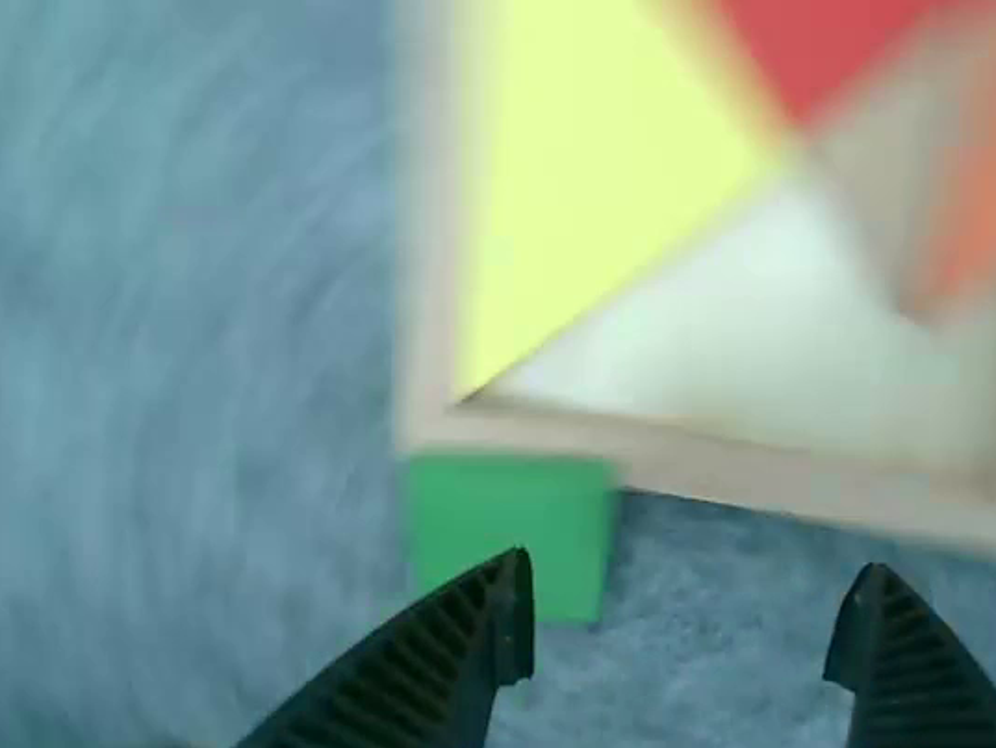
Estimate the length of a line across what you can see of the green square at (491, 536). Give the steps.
Real span ≈ 3.8 cm
Edge pixels: (406, 532), (611, 542)
Apparent span = sqrt((611 - 406)^2 + (542 - 532)^2) = 205 px
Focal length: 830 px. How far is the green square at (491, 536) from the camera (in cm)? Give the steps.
Distance = focal length * real span / apparent span = 830 * 3.8 / 205 = 15.4 cm
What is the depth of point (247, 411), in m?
0.155
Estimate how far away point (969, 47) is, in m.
0.139
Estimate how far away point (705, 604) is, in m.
0.172
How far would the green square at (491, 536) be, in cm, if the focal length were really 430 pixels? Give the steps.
Distance = focal length * real span / apparent span = 430 * 3.8 / 205 = 8.0 cm
